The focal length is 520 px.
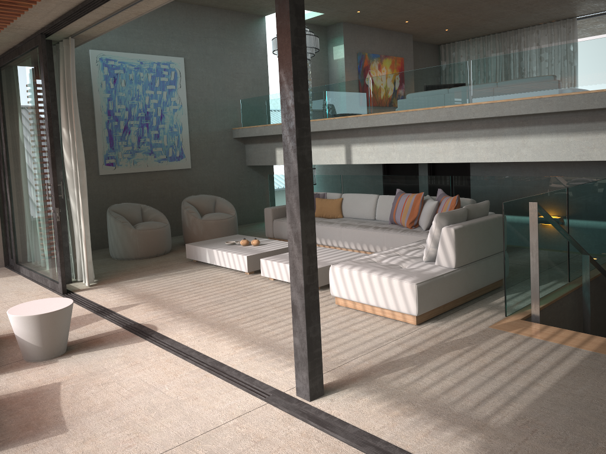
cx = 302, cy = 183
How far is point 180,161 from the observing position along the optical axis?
965 centimetres

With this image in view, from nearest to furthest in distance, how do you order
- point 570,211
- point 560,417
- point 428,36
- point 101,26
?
point 560,417, point 570,211, point 101,26, point 428,36

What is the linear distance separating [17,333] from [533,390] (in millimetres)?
3660

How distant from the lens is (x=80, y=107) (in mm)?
8446

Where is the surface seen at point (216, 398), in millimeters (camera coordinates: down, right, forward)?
(1353, -545, 3289)

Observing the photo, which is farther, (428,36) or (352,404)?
(428,36)

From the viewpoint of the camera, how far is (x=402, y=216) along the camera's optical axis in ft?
22.5

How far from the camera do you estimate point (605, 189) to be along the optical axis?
605cm

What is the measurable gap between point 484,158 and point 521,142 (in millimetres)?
528

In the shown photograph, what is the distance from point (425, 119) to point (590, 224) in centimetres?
244

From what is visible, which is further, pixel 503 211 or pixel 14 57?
pixel 14 57

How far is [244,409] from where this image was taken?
123 inches

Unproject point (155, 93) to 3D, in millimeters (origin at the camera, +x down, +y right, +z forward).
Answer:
(-1592, -2615, 9298)

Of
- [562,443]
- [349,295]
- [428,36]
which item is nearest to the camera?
[562,443]

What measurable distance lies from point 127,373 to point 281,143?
6.53 m

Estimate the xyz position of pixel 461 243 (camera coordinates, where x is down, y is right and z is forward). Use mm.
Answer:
(539, 1419, 4686)

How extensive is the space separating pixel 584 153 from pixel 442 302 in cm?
284

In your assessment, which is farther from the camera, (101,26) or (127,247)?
(127,247)

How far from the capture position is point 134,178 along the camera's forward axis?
908 cm

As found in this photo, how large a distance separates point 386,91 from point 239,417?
226 inches

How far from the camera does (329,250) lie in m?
6.35

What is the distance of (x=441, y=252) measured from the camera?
4727 millimetres

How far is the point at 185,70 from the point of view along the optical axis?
31.9 ft
